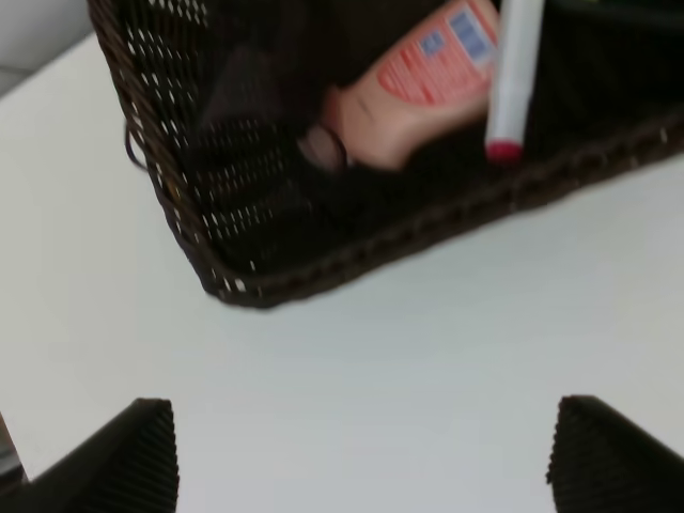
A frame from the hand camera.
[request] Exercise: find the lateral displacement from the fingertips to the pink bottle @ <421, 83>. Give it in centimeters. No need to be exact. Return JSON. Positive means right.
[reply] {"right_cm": 3}
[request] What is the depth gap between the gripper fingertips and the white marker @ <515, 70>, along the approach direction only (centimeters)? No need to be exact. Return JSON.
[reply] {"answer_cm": 17}
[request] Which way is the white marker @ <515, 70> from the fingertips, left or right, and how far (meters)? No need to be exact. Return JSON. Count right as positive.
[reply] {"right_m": 0.06}
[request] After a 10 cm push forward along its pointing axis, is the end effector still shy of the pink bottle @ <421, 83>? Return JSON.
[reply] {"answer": true}
